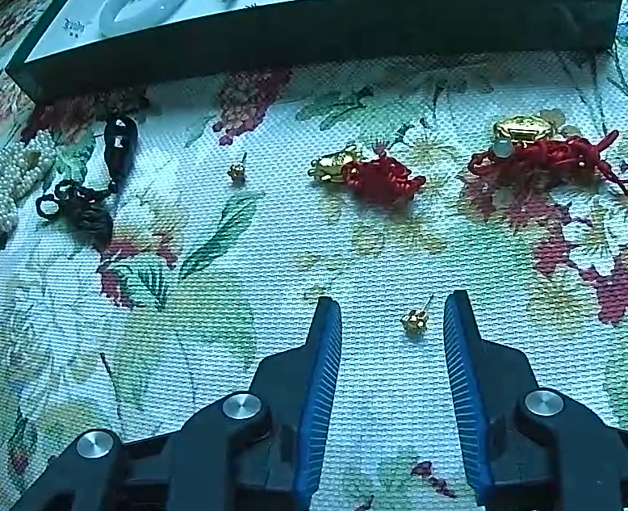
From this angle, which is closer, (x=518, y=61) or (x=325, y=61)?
(x=518, y=61)

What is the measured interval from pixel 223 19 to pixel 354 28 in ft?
0.19

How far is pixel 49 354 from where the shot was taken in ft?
0.61

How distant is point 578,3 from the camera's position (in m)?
0.15

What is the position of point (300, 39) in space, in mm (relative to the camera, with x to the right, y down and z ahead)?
(-8, -91, 197)

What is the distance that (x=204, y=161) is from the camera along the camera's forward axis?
204mm

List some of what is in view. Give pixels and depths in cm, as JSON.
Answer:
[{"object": "green-walled tray", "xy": [324, 32], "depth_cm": 19.1}, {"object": "small gold earring", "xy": [412, 320], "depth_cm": 14.2}]

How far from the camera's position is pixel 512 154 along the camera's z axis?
5.72 inches

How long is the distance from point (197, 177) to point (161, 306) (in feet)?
0.18

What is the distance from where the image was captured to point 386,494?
0.13 meters

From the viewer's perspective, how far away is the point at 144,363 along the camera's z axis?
0.560 feet

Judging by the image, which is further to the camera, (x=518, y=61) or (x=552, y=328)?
(x=518, y=61)

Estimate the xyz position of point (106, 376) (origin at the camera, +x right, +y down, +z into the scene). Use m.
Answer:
(-0.080, 0.047, 0.173)

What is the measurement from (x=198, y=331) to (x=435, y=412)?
8.4 cm

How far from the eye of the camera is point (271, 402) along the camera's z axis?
0.269 feet

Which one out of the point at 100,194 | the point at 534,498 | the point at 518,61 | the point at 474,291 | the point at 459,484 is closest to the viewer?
the point at 534,498

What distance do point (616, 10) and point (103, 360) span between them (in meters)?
0.24

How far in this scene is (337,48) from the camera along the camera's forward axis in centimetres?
19.9
